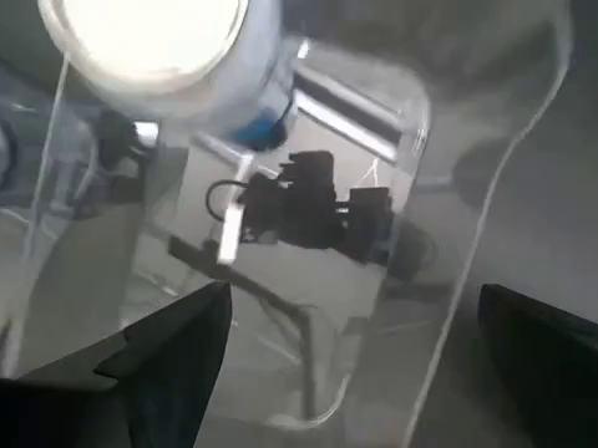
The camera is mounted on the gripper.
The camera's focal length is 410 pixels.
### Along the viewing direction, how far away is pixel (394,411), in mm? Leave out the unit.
259

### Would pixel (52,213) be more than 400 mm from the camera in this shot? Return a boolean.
False

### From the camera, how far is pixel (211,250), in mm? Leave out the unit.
248

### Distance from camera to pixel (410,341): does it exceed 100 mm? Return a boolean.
True

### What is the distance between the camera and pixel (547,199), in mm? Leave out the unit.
241

